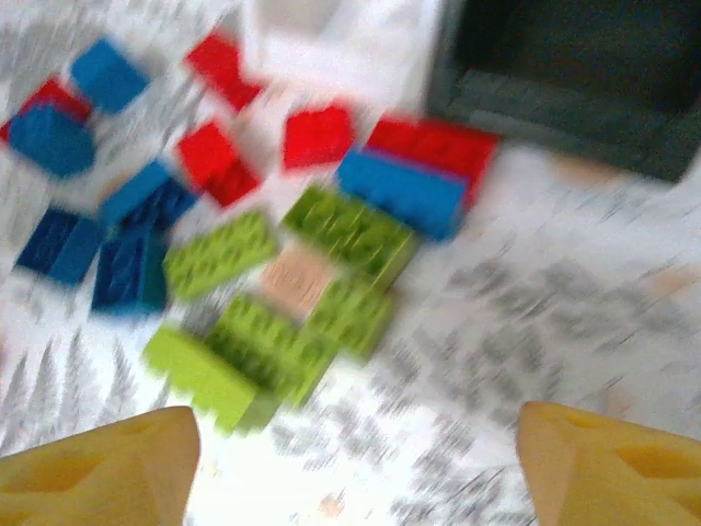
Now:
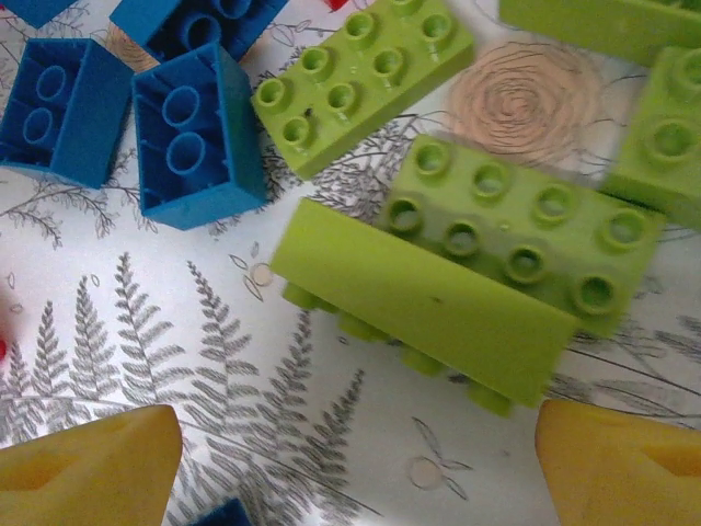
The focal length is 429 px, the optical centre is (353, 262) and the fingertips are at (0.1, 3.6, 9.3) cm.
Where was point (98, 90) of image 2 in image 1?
[82, 238]
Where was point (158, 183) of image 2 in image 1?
[102, 295]
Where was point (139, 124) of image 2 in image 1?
[100, 264]
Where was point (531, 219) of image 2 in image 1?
[274, 343]
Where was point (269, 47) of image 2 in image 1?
[183, 226]
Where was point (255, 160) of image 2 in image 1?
[161, 289]
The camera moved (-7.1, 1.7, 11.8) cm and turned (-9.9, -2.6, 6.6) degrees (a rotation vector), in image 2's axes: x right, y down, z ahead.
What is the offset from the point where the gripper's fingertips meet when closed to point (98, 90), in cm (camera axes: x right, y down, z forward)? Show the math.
Same point in image 1: (82, 238)
Lens distortion: small
With the camera's turn undone = (82, 238) rotated by (9.9, 2.6, -6.6) degrees = (99, 194)
Parallax in y = 194 − 90 = 104 px
Pixels from centre = 194 − 262 = -68 px
Depth = (focal length × move down − pixels from centre × move ahead) ÷ parallax = (429 × 1.7 − (-68) × 11.8) ÷ 104 = (729.3 − (-802.4)) ÷ 104 = 1531.7 ÷ 104 = 14.7 cm
Right of the camera ≈ -8.9 cm
Down from the camera ≈ -6.0 cm
From the fingertips = (right, down, depth) − fingertips = (-8.9, -6.0, 14.7) − (0.1, 3.6, 9.3) = (-9.0, -9.6, 5.4) cm
Between the fingers? no
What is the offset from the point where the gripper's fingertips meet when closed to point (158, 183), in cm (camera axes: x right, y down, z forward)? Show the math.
Same point in image 1: (102, 295)
Lens distortion: small
With the camera's turn undone = (102, 295) rotated by (9.9, 2.6, -6.6) degrees = (129, 248)
Parallax in y = 248 − 183 = 65 px
Pixels from centre = 248 − 262 = -14 px
Depth = (focal length × move down − pixels from centre × move ahead) ÷ parallax = (429 × 1.7 − (-14) × 11.8) ÷ 65 = (729.3 − (-165.2)) ÷ 65 = 894.5 ÷ 65 = 13.8 cm
Right of the camera = (x − centre x) × depth ÷ focal length = (158 − 353) × 13.8 ÷ 429 = -6.3 cm
Down from the camera = (y − centre y) × depth ÷ focal length = (183 − 262) × 13.8 ÷ 429 = -2.5 cm
From the fingertips = (right, down, depth) − fingertips = (-6.3, -2.5, 13.8) − (0.1, 3.6, 9.3) = (-6.4, -6.1, 4.5) cm
Between the fingers? no
